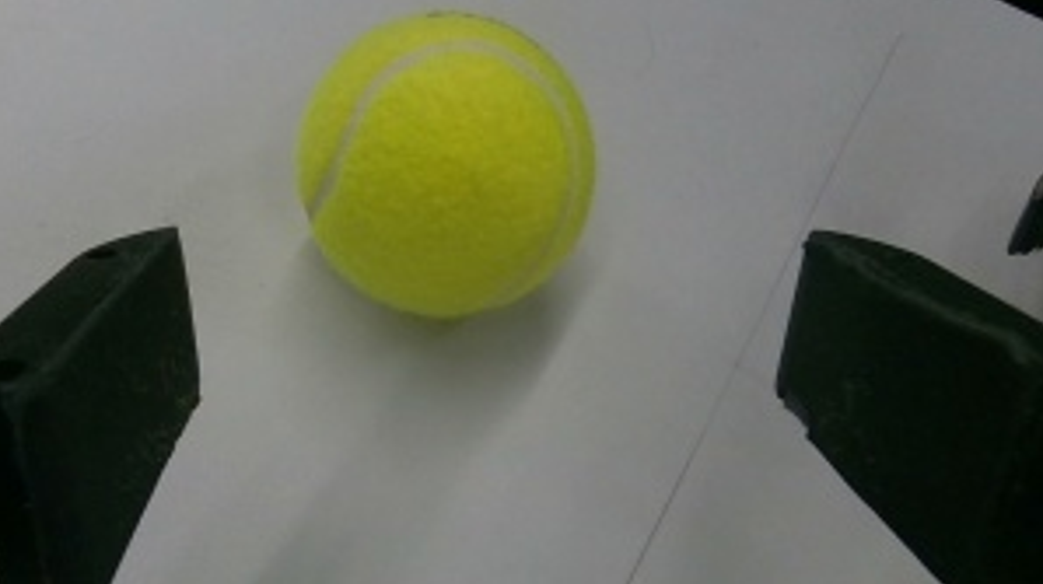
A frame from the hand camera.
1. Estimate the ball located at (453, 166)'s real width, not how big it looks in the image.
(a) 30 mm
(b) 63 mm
b
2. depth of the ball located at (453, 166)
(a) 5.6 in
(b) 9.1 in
a
